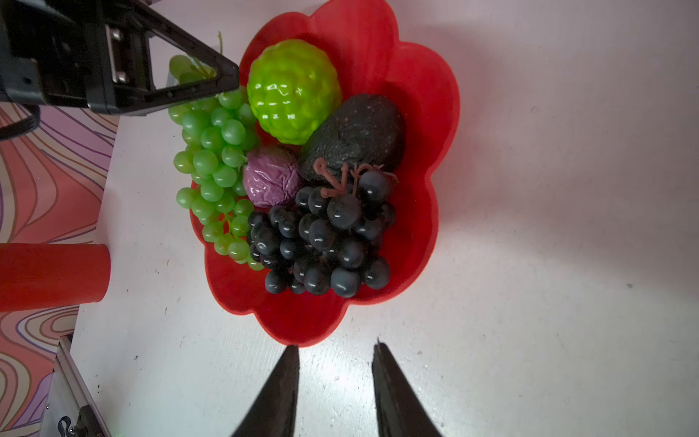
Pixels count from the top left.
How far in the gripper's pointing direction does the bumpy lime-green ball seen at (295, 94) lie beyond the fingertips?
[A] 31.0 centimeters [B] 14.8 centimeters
[B]
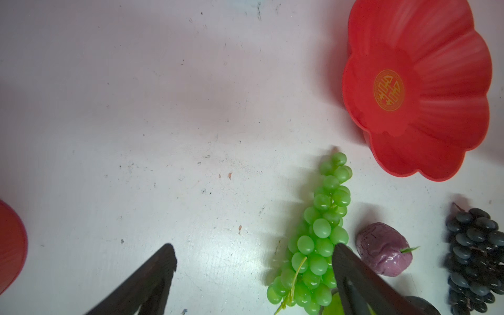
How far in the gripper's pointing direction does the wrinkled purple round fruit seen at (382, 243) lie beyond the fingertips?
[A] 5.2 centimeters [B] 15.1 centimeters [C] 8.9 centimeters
[C]
